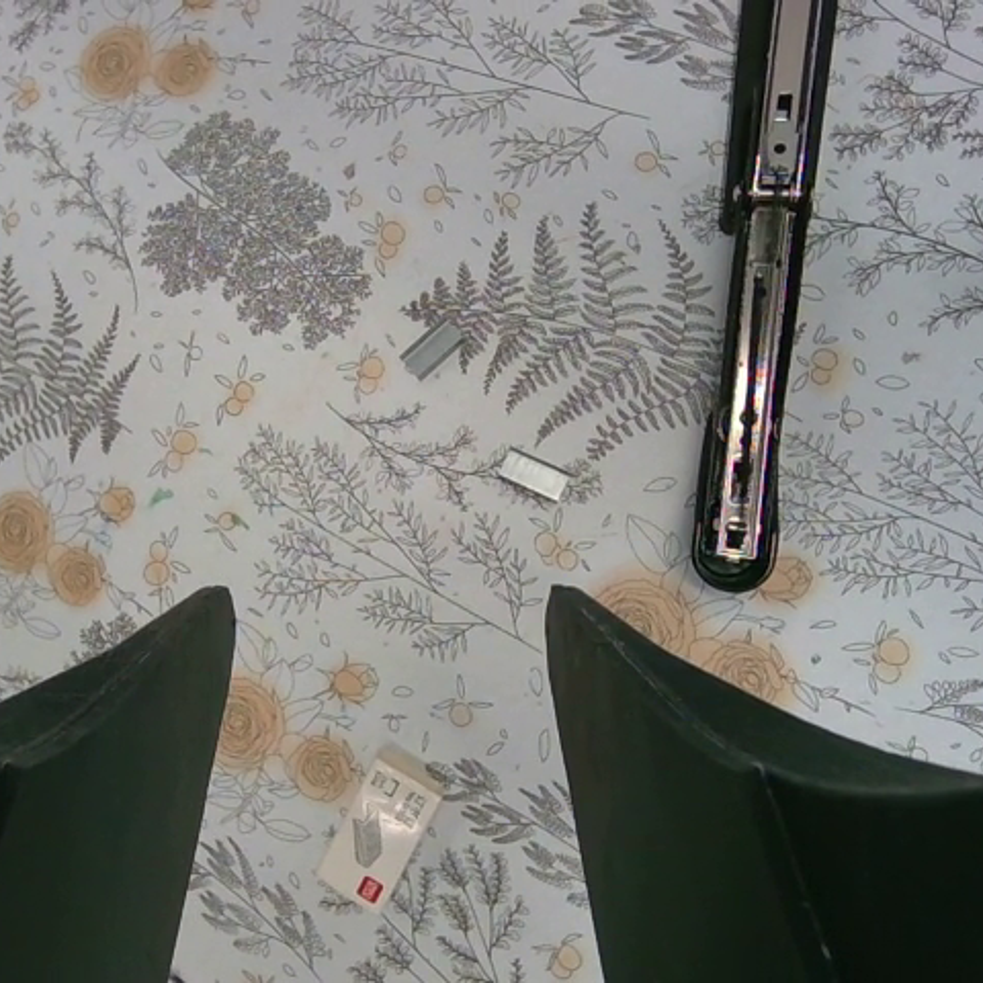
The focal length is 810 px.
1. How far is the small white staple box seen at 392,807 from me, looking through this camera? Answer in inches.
Approx. 12.4 inches
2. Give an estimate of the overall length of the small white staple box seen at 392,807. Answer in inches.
Approx. 2.3 inches
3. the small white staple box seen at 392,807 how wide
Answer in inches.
Approx. 1.2 inches
